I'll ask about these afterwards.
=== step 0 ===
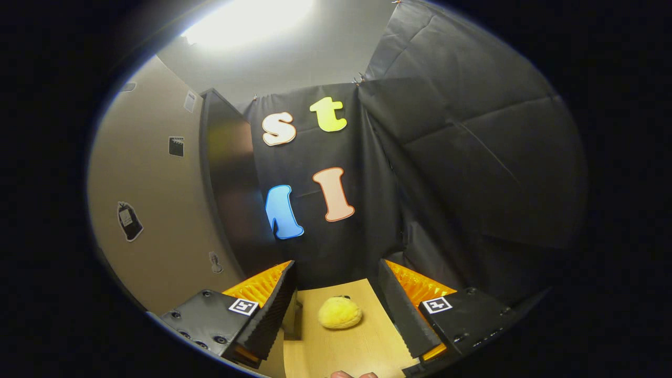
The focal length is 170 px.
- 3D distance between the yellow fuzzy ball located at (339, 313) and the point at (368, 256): 0.403 meters.
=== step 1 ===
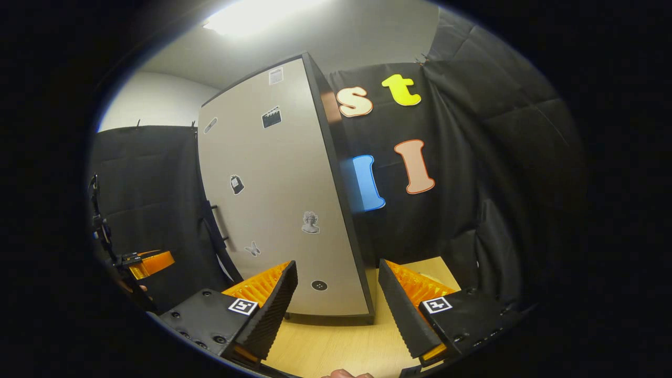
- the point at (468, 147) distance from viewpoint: 0.559 meters.
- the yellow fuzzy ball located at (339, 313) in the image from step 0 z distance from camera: 0.444 meters.
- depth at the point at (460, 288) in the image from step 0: 0.376 meters.
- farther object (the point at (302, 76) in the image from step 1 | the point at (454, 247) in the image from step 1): The point at (454, 247) in the image from step 1.
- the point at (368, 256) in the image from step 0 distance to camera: 0.803 meters.
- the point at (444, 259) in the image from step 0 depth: 0.469 meters.
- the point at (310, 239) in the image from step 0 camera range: 0.784 meters.
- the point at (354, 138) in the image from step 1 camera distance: 0.745 meters.
